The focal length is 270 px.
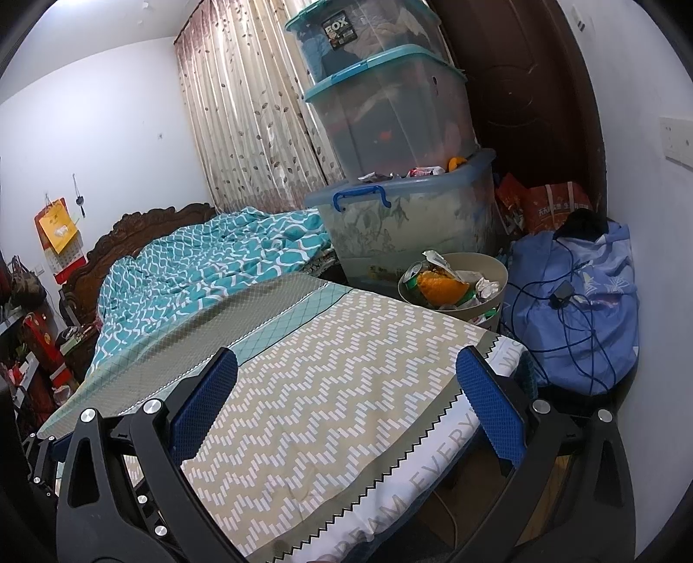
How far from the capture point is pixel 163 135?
1.872 m

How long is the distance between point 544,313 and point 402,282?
39.2 cm

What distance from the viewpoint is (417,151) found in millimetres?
552

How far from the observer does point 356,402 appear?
0.270 metres

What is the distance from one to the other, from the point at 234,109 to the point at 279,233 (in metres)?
1.335

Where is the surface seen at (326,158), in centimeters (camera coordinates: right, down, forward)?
(-10.9, -68.7, 140.6)

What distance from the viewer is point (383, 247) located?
66.5cm

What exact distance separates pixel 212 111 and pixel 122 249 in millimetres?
1424

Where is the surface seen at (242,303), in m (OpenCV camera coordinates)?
(-0.262, 0.062, 0.639)

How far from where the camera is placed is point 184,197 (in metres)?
2.167

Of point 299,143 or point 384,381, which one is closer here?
point 384,381

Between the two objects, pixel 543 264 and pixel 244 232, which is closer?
pixel 543 264

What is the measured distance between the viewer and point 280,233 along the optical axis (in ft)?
3.578

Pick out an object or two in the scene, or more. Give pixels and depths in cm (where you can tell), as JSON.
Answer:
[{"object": "green can", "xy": [412, 275]}, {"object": "orange wrapper", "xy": [438, 284], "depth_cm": 41.9}, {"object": "brown door", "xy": [529, 87], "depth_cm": 78.7}, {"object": "beige round trash bin", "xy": [494, 271], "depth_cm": 46.9}]

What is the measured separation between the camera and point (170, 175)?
6.620 ft

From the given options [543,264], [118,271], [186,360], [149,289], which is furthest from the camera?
[118,271]

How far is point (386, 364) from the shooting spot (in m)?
0.315

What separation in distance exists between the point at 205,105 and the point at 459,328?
261.5cm
